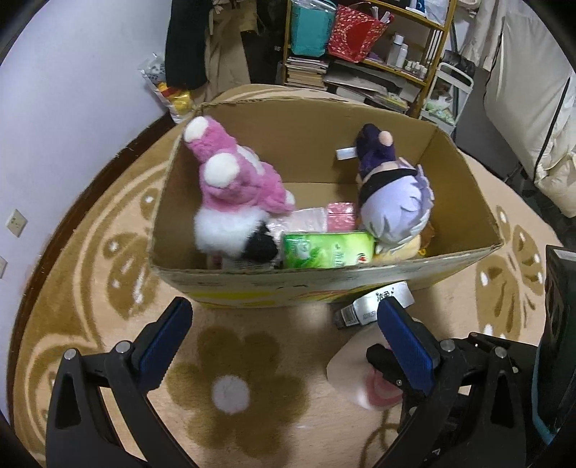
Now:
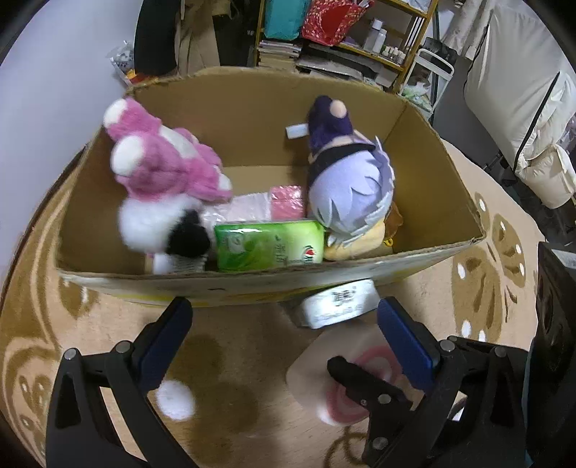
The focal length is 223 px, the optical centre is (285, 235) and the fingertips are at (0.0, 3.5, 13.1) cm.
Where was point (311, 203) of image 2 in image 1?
[362, 218]
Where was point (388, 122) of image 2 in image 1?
[421, 145]
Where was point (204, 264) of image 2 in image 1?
[273, 268]
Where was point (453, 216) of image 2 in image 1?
[476, 228]
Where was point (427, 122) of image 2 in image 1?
[453, 142]
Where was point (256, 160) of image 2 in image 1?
[307, 177]
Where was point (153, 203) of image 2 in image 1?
[233, 214]
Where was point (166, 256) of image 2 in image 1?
[234, 260]
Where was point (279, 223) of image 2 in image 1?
[338, 234]
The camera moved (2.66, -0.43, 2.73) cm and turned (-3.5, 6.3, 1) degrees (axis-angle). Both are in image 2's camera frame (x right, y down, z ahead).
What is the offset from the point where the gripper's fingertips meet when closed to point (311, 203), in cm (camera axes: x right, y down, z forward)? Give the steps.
Match in image 1: (362, 218)
Lens distortion: too large to triangulate
Depth ~ 15.1 cm
Right of the camera = (x - centre x) * depth / focal length = (311 - 285) * 15.1 / 223 = 1.8 cm
Down from the camera = (y - centre y) * depth / focal length = (203 - 235) * 15.1 / 223 = -2.2 cm
Offset = (right, down, depth) - fingertips = (1.8, -2.2, 15.1) - (0.0, 3.5, 13.1) = (1.8, -5.7, 2.0) cm
If I closed now, would that point be between the fingertips? no
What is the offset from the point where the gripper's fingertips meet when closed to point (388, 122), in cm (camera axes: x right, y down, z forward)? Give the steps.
Match in image 1: (421, 145)
Lens distortion: too large to triangulate
Depth ~ 18.2 cm
Right of the camera ~ 10.2 cm
Down from the camera ~ -11.1 cm
Offset = (right, down, depth) - fingertips = (10.2, -11.1, 18.2) - (0.0, 3.5, 13.1) = (10.2, -14.6, 5.1) cm
If I closed now, would that point be between the fingertips? no
